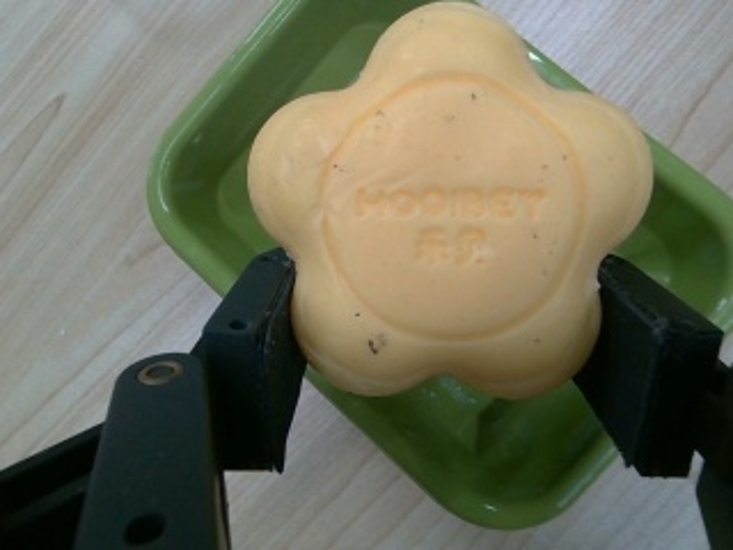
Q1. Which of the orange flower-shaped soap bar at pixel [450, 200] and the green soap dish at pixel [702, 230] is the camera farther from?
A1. The green soap dish.

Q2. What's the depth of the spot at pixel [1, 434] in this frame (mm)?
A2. About 170 mm.

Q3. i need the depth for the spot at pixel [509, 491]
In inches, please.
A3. About 4.3 in.

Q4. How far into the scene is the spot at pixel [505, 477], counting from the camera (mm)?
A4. About 114 mm.

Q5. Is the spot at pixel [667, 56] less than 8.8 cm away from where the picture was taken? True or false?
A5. False.

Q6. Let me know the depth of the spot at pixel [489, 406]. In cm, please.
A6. About 13.1 cm.

